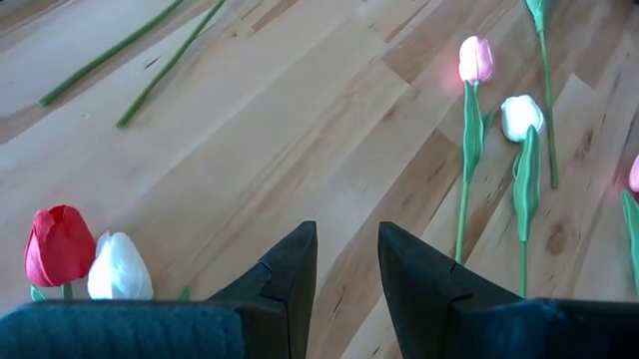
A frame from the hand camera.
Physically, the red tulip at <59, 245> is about 2 in in length.
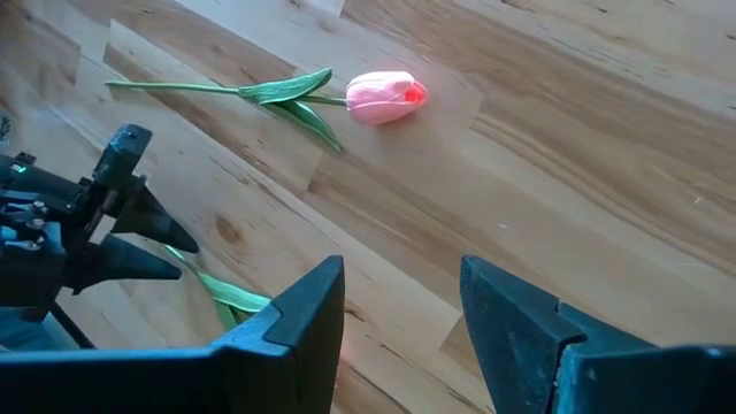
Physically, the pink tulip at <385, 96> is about 2 in in length.
